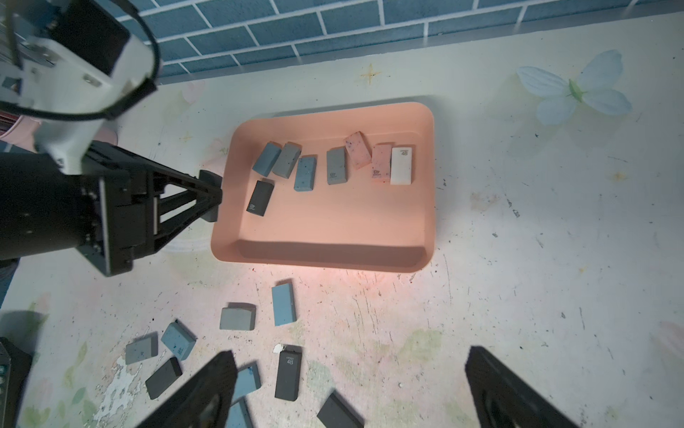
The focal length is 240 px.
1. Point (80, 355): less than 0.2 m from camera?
no
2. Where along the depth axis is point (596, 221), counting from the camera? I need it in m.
0.248 m
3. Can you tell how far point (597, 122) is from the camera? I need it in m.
0.271 m
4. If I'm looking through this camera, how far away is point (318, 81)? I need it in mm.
393 mm
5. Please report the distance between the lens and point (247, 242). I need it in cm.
34.4 cm
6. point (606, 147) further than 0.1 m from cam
yes
